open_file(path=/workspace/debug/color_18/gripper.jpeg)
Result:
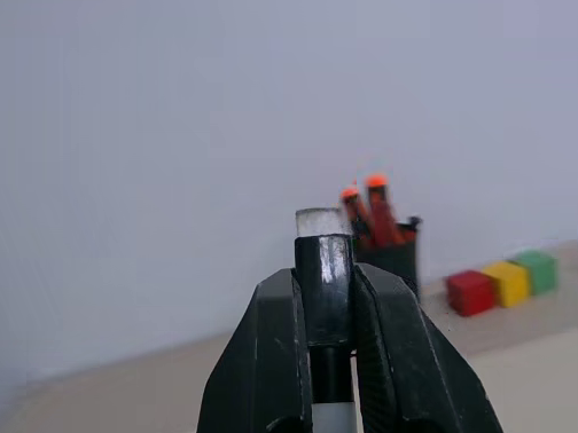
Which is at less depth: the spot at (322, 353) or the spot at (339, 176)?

The spot at (322, 353) is closest.

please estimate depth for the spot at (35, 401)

22.1 in from the camera.

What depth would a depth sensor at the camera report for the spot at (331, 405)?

About 3.5 in.

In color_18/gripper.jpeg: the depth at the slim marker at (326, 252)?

Approximately 3.8 in.

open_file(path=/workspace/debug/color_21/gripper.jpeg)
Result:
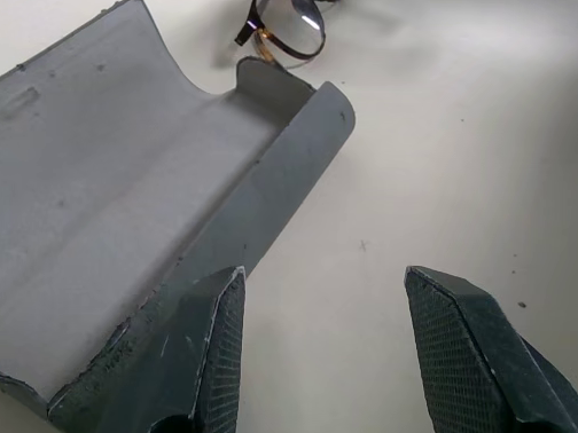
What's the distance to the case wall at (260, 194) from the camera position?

Around 5.9 in.

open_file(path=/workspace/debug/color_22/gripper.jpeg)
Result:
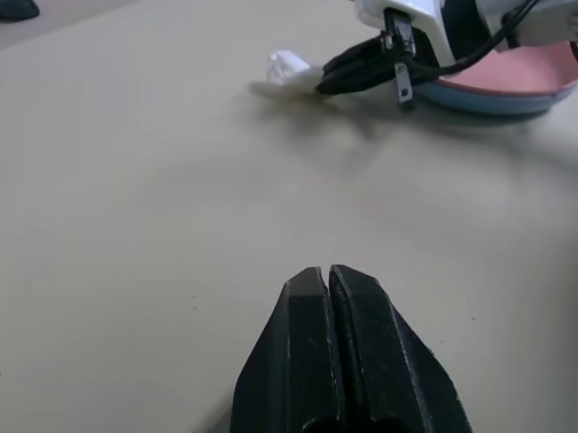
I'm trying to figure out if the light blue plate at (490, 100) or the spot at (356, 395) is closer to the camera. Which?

The spot at (356, 395) is nearer.

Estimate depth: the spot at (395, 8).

The camera is 11.5 in from the spot at (395, 8).

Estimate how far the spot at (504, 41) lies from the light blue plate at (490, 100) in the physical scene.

I get 2.5 in.

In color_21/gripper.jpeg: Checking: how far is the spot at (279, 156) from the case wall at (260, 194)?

Looks like 0.6 in.

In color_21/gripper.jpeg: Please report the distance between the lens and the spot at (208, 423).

I'd estimate 2.4 in.

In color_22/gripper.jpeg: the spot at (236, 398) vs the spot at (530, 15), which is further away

That would be the spot at (530, 15).

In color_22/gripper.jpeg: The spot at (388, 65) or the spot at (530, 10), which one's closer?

The closer one is the spot at (530, 10).

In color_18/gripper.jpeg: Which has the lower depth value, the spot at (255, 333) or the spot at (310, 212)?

Should be the spot at (255, 333).

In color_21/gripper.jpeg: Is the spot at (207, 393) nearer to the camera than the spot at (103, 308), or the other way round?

The nearer one is the spot at (207, 393).

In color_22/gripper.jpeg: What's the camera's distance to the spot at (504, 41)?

That's 12.7 in.

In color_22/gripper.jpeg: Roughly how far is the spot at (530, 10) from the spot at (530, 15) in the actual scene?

Looks like 0.2 in.

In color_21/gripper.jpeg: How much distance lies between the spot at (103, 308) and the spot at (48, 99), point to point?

Straight line: 3.6 in.

